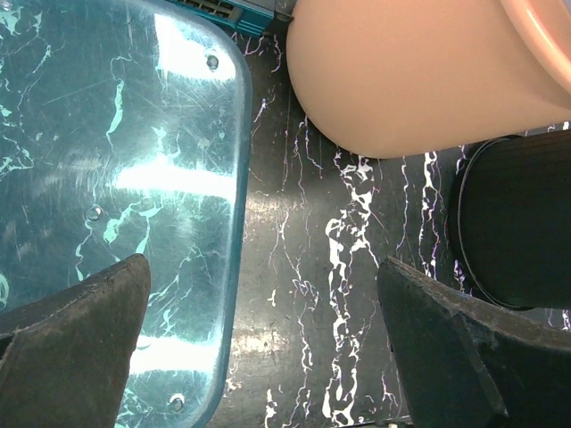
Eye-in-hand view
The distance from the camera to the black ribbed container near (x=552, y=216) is 15.3 inches.
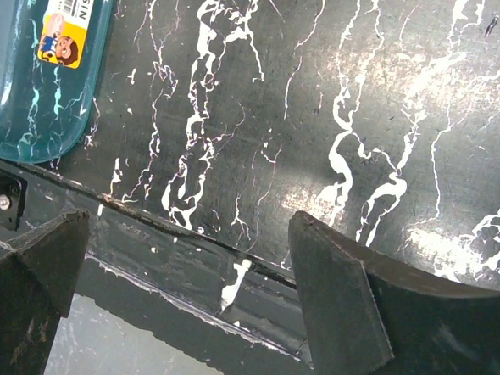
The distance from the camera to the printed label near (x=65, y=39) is 14.0 inches.
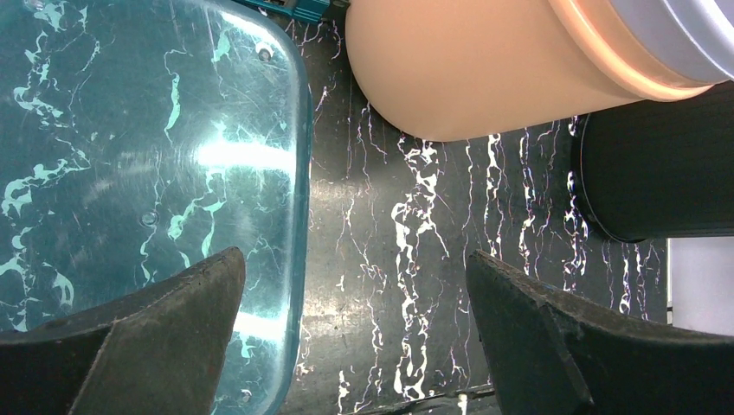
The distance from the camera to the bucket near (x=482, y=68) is 9.7 inches.
